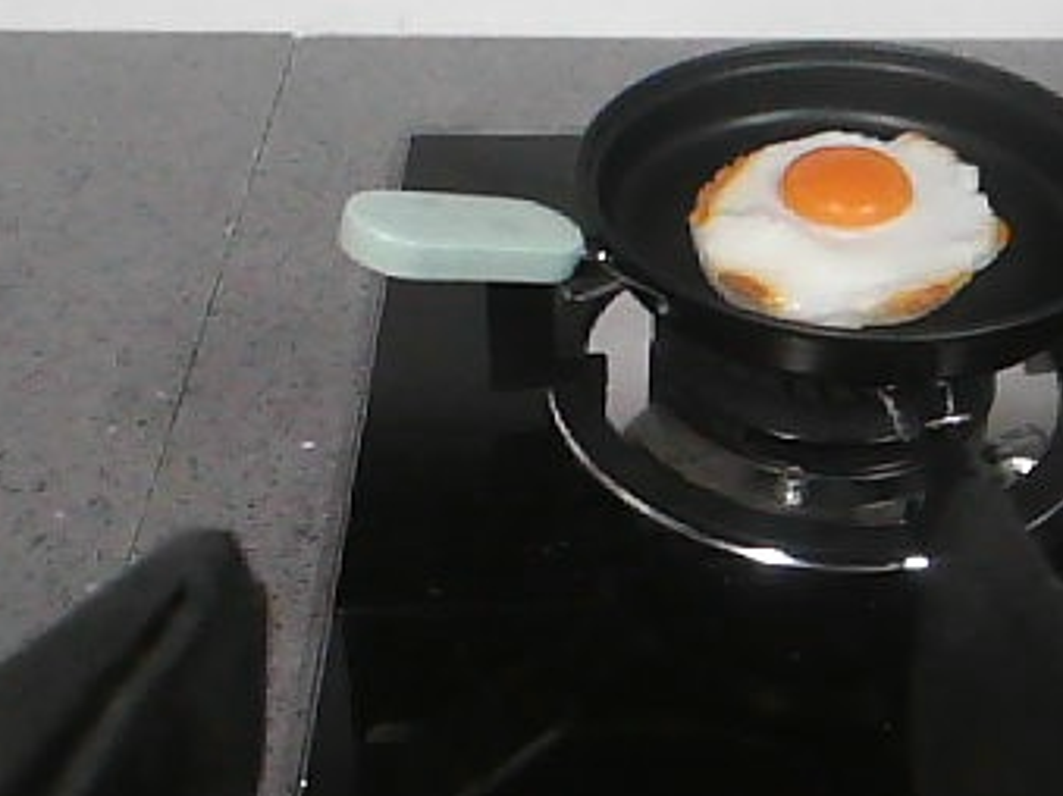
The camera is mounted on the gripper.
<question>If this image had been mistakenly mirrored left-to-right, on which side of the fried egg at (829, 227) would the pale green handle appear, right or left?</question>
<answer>right</answer>
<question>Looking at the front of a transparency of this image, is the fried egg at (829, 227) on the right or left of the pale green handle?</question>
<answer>right</answer>
